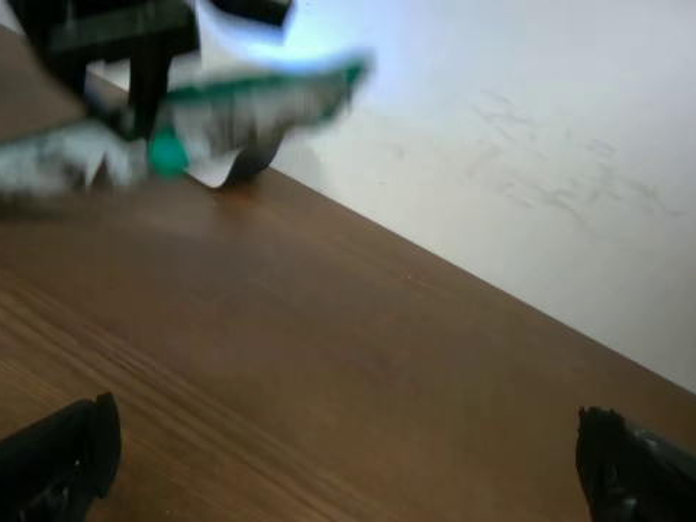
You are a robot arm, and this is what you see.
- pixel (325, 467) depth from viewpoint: 28.9 cm
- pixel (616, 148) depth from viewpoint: 55.1 cm
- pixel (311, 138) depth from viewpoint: 62.0 cm
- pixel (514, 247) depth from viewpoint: 61.6 cm
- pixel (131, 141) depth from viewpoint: 27.8 cm
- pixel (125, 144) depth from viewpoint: 28.2 cm
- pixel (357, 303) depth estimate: 45.7 cm
